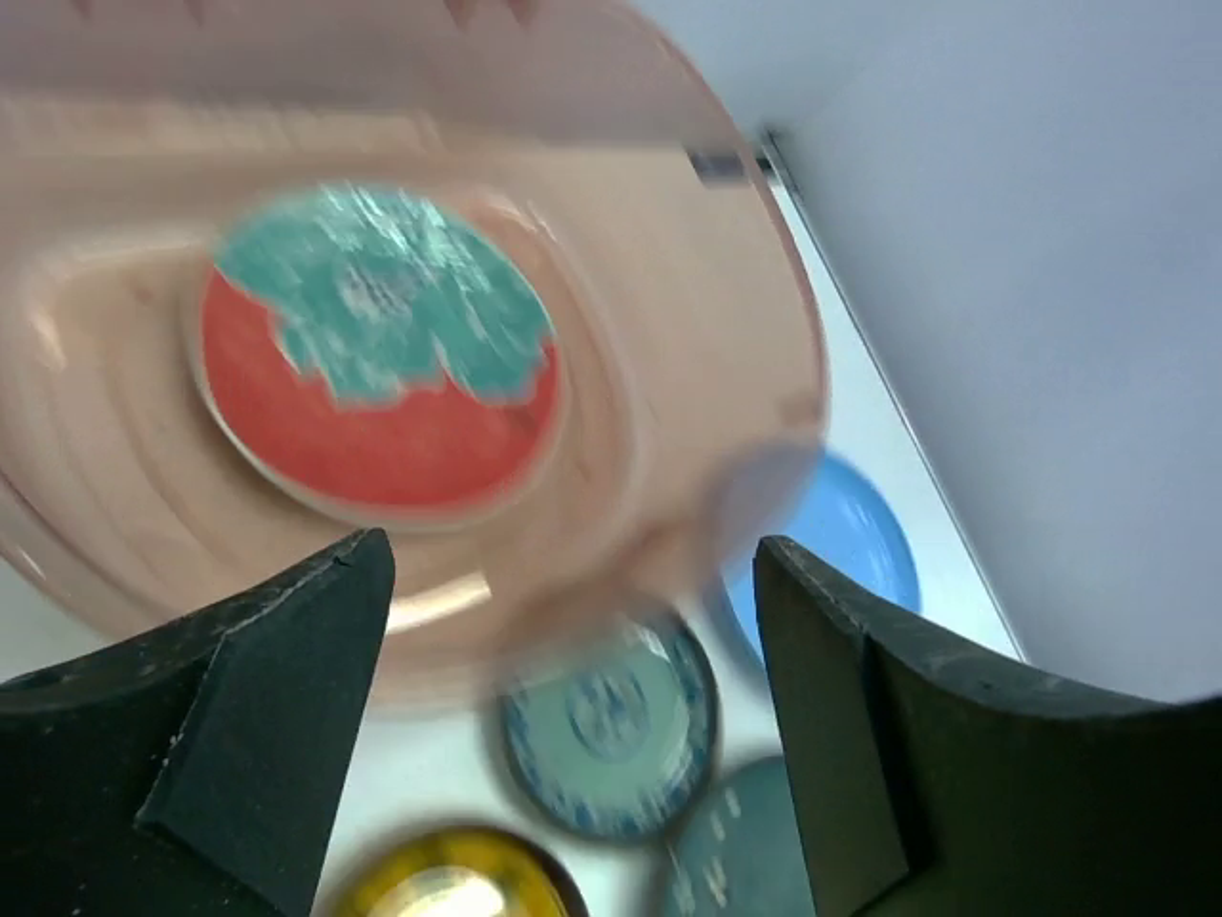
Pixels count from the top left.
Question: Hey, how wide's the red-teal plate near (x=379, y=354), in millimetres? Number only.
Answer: 206

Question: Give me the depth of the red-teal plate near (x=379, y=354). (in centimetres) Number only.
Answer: 43.0

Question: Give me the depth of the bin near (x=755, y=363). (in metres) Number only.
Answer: 0.624

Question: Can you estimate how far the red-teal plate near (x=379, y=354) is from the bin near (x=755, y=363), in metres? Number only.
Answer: 0.323

